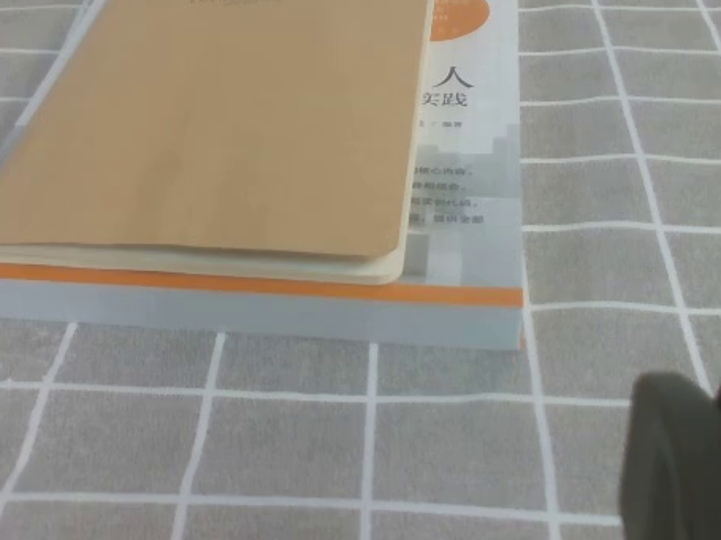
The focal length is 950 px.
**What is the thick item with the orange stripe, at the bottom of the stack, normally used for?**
It is a book, normally used for reading and learning.

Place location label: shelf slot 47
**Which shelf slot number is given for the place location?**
The place location is shelf slot 47.

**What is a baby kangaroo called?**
A joey

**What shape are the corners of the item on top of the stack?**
Rounded

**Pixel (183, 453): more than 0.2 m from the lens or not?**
Yes

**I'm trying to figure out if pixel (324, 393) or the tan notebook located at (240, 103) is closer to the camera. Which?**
Pixel (324, 393)

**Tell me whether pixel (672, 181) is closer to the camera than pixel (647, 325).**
No

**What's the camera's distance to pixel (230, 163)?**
About 0.316 m

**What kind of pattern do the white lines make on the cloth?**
Grid

